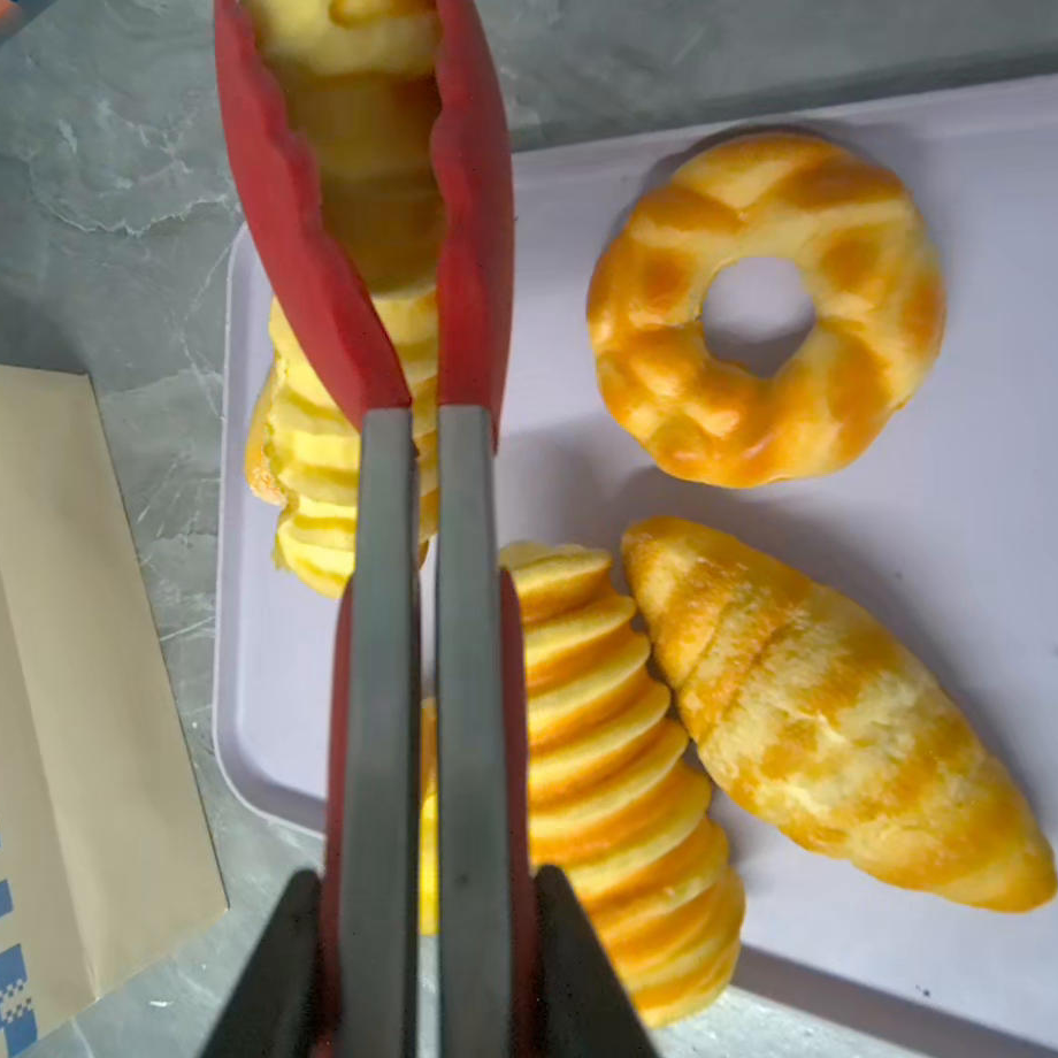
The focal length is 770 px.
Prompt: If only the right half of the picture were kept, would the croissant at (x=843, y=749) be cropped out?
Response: no

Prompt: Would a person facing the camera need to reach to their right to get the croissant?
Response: no

